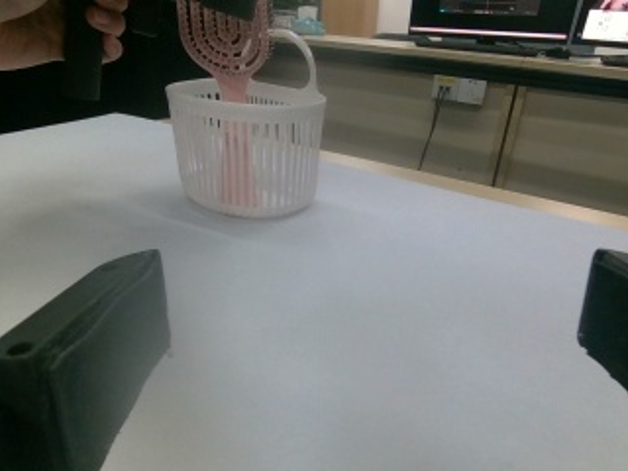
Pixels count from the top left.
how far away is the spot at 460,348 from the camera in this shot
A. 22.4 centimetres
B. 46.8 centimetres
A.
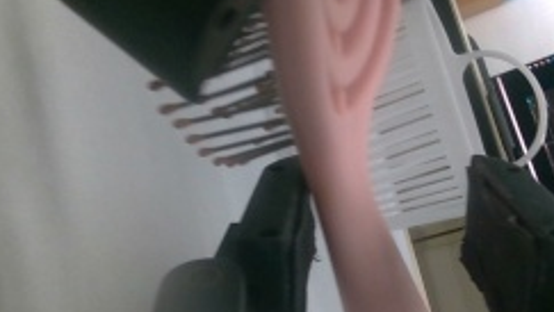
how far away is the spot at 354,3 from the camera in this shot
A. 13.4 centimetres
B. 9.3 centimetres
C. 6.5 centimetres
B.
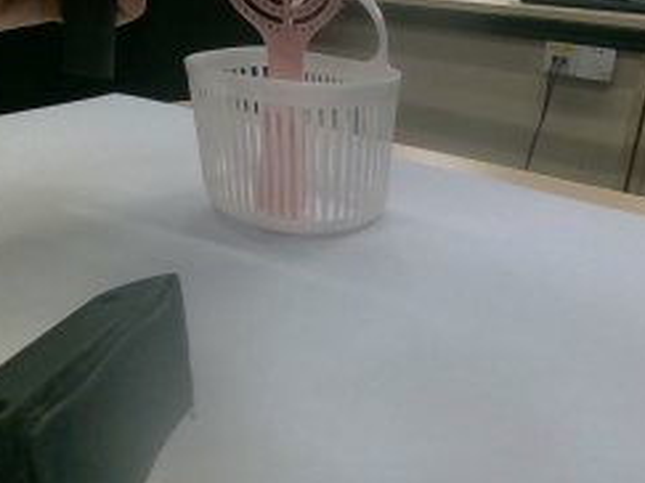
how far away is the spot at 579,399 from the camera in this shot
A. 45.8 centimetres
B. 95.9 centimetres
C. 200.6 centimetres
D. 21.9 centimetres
D.
